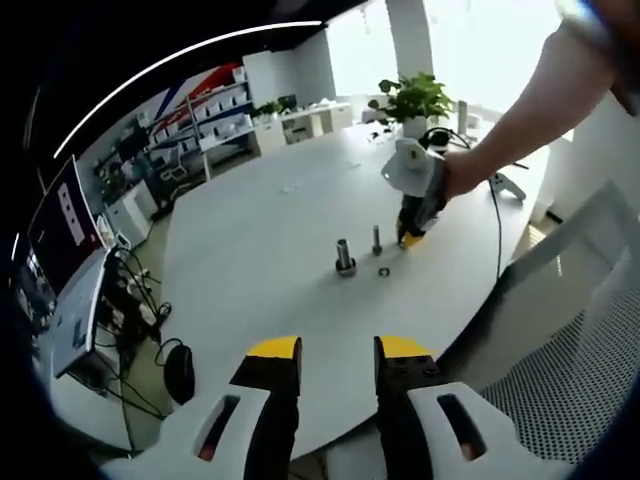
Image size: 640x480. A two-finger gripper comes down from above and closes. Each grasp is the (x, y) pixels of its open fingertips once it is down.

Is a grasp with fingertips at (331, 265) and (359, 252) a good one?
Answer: Yes

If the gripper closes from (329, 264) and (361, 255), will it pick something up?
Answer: Yes

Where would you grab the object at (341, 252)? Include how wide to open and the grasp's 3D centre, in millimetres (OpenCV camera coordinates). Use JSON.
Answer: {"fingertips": [[330, 249], [358, 264]], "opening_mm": 61, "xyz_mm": [15, 18, 347]}

